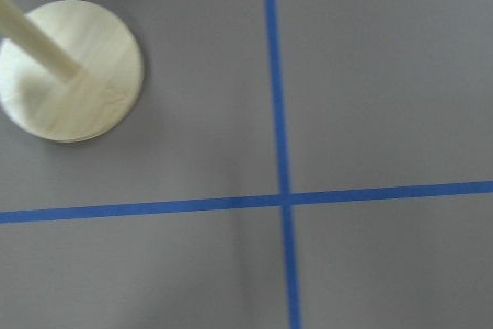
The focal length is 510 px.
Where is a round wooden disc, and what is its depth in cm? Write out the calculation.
Location: (77, 110)
Edges: (20, 126), (119, 19)
Apparent size = √((119 - 20)² + (126 - 19)²) = 146 px
Real size ≈ 12.8 cm
Distance = focal length × real size / apparent size = 510 × 12.8 / 146 = 44.7 cm
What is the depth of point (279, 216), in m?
0.434
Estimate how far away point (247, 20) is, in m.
0.454
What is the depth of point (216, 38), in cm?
45.3
